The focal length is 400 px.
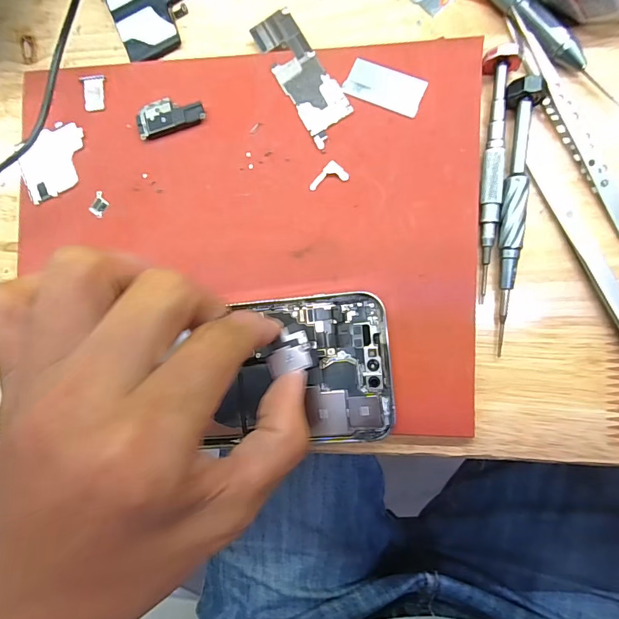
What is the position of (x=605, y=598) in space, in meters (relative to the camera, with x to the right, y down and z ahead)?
(0.244, 0.239, 0.332)

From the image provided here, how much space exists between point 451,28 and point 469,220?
0.327 ft

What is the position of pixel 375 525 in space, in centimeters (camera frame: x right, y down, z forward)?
(6.3, 20.6, 37.9)

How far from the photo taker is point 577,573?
34.1 centimetres

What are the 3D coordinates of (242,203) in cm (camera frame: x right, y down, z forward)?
(-3.5, -5.6, 21.4)

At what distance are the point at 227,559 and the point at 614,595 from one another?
32.1 cm

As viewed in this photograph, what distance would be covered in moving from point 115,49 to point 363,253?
0.606 feet

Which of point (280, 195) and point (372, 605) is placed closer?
point (280, 195)

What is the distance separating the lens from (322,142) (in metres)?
0.208

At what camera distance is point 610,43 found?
205mm

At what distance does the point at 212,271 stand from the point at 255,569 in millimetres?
261

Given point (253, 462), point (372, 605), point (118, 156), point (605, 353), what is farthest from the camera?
point (372, 605)

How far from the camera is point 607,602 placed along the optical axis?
331mm

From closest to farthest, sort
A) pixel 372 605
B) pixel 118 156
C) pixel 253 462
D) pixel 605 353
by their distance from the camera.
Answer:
1. pixel 253 462
2. pixel 605 353
3. pixel 118 156
4. pixel 372 605

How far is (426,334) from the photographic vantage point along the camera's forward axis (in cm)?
20.1

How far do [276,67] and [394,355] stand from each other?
160mm

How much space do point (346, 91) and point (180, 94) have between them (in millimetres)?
88

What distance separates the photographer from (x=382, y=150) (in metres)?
0.207

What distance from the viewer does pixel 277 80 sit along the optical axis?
21.2cm

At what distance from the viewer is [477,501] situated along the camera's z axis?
0.393 m

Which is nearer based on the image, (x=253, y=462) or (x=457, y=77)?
(x=253, y=462)

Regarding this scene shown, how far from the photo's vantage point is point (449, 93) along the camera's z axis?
0.203m
